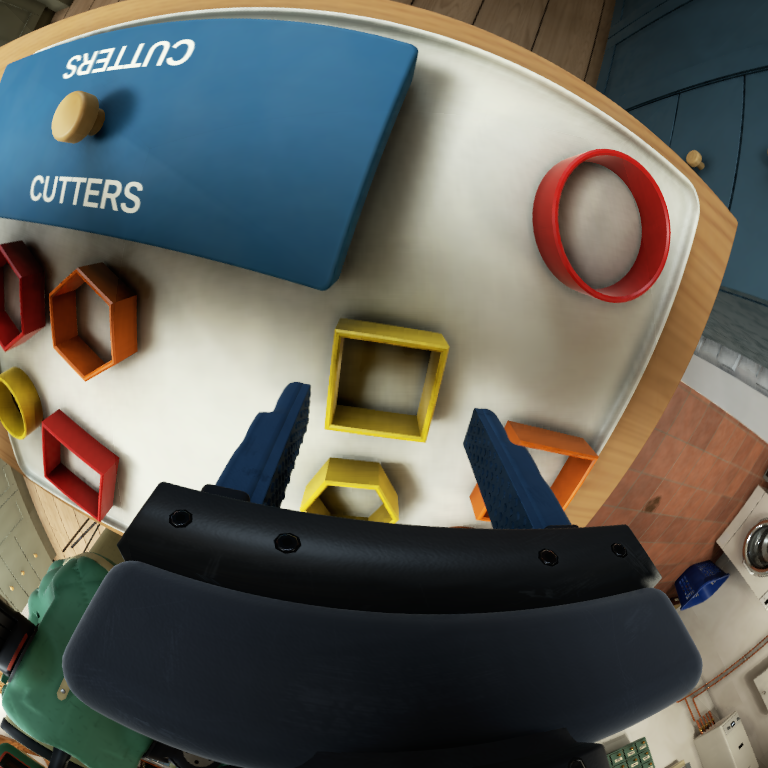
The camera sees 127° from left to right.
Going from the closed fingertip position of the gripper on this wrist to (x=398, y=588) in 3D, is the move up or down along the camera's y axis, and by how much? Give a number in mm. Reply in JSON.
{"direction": "down", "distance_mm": 19}

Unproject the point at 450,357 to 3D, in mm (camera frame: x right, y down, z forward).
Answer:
(38, -15, 195)

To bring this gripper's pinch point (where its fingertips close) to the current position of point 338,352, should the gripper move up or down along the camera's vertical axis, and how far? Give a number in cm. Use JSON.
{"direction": "up", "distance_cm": 2.9}

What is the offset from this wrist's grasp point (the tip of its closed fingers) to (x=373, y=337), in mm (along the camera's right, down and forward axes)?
(-8, -36, 11)

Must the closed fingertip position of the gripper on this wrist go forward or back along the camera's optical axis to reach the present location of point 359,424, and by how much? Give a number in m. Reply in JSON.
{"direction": "forward", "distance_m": 0.037}

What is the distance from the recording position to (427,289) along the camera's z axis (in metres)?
0.18

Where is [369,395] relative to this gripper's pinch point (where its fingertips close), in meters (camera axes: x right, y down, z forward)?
(-0.012, -0.007, 0.052)

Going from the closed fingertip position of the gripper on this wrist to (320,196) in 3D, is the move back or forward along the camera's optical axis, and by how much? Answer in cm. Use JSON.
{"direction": "back", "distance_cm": 2.2}

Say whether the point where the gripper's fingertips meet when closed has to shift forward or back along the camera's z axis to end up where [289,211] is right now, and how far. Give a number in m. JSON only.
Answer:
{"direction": "back", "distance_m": 0.020}

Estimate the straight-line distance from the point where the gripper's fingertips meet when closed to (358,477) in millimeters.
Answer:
71

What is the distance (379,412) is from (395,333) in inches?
2.13

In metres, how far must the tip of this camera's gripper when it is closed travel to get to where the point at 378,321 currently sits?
0.06

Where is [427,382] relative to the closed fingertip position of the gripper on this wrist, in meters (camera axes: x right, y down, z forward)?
(0.021, -0.015, 0.039)

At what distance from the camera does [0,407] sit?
18.7 cm

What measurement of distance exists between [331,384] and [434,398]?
0.05m

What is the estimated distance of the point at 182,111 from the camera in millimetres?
108

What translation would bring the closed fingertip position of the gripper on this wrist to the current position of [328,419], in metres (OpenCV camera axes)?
(-0.032, 0.005, 0.029)

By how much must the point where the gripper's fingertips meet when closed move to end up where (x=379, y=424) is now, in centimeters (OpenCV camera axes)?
(-0.5, 0.8, 4.0)

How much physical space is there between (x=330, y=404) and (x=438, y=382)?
0.06 m

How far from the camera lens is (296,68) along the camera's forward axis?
104 mm
